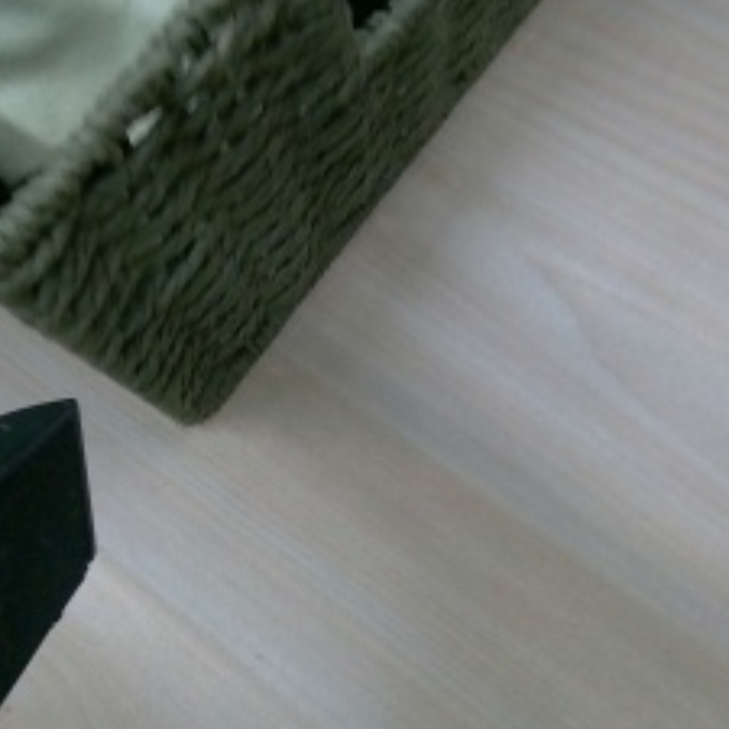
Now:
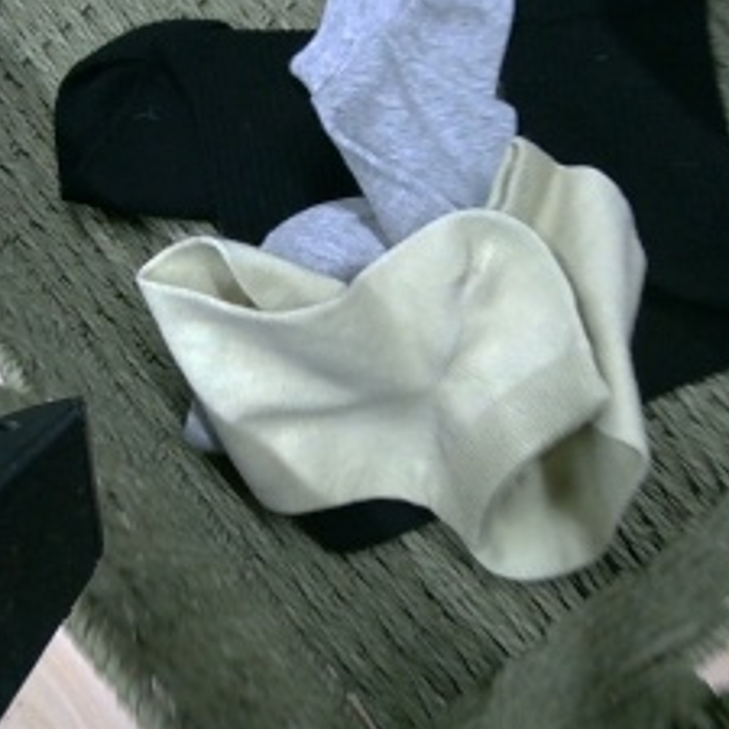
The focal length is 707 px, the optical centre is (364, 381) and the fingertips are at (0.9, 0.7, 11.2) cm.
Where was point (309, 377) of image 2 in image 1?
[1, 13]
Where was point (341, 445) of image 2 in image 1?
[65, 103]
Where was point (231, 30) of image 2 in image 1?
out of view
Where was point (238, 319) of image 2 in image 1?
out of view
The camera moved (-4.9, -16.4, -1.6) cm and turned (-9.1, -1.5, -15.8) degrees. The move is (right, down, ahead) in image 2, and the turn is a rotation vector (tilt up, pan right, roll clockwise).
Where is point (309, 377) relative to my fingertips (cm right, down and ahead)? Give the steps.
In image 1: (1, 13)
Lens distortion: small
Corrected for the turn = (1, 13) rotated by (9.1, 1.5, 15.8) degrees = (125, -233)
Parallax in y = -233 - 377 = -610 px
Pixels from centre = -233 - 381 = -614 px
Depth = (focal length · move down - pixels from centre · move ahead) / parallax = (707 · (-16.4) - (-614) · (-1.6)) / (-610) = (-11594.8 - 982.4) / (-610) = -12577.2 / (-610) = 20.6 cm
Right of the camera = (x - centre x) · depth / focal length = (309 - 364) · 20.6 / 707 = -1.6 cm
Down from the camera = (y - centre y) · depth / focal length = (377 - 381) · 20.6 / 707 = -0.1 cm
Offset = (right, down, depth) - fingertips = (-1.6, -0.1, 20.6) - (0.9, 0.7, 11.2) = (-2.5, -0.8, 9.4) cm
Between the fingers? no
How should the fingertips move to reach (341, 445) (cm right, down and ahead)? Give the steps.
In image 1: (65, 103)
Lens distortion: small
Corrected for the turn = (65, 103) rotated by (9.1, 1.5, 15.8) degrees = (170, -109)
Parallax in y = -109 - 445 = -554 px
Pixels from centre = -109 - 381 = -490 px
Depth = (focal length · move down - pixels from centre · move ahead) / parallax = (707 · (-16.4) - (-490) · (-1.6)) / (-554) = (-11594.8 - 784) / (-554) = -12378.8 / (-554) = 22.3 cm
Right of the camera = (x - centre x) · depth / focal length = (341 - 364) · 22.3 / 707 = -0.7 cm
Down from the camera = (y - centre y) · depth / focal length = (445 - 381) · 22.3 / 707 = 2.0 cm
Offset = (right, down, depth) - fingertips = (-0.7, 2.0, 22.3) - (0.9, 0.7, 11.2) = (-1.6, 1.3, 11.1) cm
Between the fingers? no
